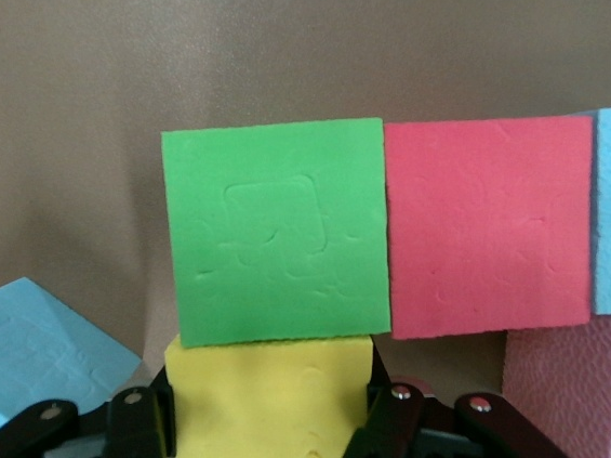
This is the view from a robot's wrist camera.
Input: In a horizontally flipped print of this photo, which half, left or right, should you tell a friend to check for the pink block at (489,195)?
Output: left
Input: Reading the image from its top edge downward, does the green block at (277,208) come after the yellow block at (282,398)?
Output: no
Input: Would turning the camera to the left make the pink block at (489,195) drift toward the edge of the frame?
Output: yes
